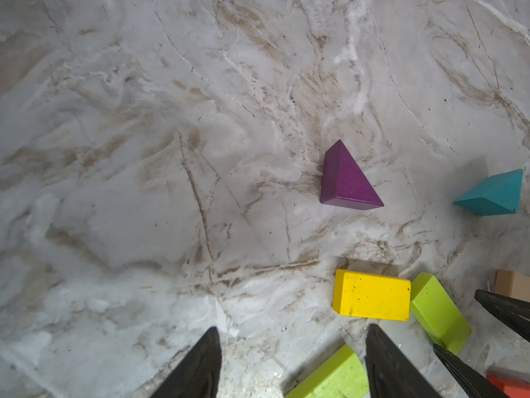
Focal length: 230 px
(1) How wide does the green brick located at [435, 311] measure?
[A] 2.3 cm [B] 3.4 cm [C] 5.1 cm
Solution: B
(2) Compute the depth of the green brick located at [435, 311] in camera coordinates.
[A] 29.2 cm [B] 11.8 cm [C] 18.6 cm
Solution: C
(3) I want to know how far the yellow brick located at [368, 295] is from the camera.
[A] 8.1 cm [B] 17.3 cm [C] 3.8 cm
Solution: B
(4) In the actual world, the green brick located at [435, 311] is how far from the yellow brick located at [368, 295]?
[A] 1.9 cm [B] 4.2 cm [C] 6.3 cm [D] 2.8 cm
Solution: C
